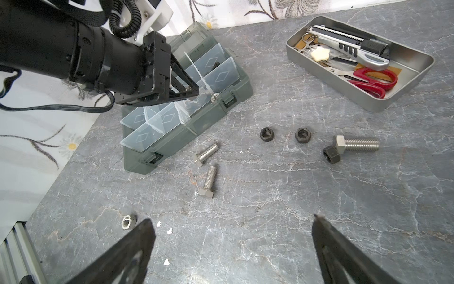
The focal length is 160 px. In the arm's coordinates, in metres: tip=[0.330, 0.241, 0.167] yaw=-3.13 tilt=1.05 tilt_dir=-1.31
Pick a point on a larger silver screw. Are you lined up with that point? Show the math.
Larger silver screw: at (355, 145)
Spot straight below the gripper: (277, 232)
Gap right in the image: about 0.118 m
Gap up in the image: about 0.091 m
Image right, in the arm's axes = (cos(yaw), sin(yaw)) = (cos(-3.13), sin(-3.13)) = (-1.000, -0.012)
Image up, in the arm's axes = (-sin(yaw), cos(yaw)) = (0.012, -1.000)
Move = gap right * image right + gap up * image up = 0.118 * (-1.000, -0.012) + 0.091 * (0.012, -1.000) = (-0.117, -0.092) m
Goal = tip + move = (0.330, 0.241) + (-0.117, -0.092) = (0.213, 0.149) m
Length of the move = sqrt((-0.117)^2 + (-0.092)^2) = 0.149 m
Lined up (within 0.02 m)? 0.149 >= 0.02, so no
